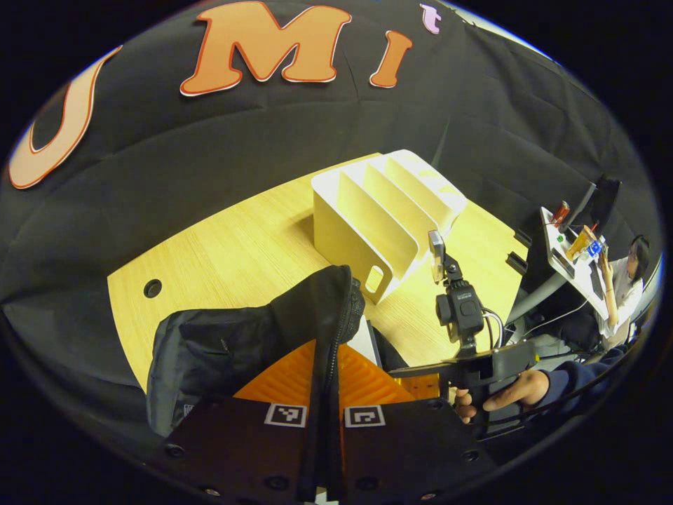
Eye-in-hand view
Give me the range from the camera to the spot at pixel (337, 201). Measure in metres. Just the number.
0.491
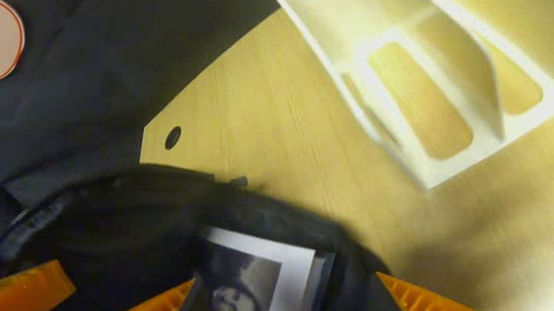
Give me the range from the camera to the spot at pixel (78, 144). Measure in metres. Just the number.
0.745
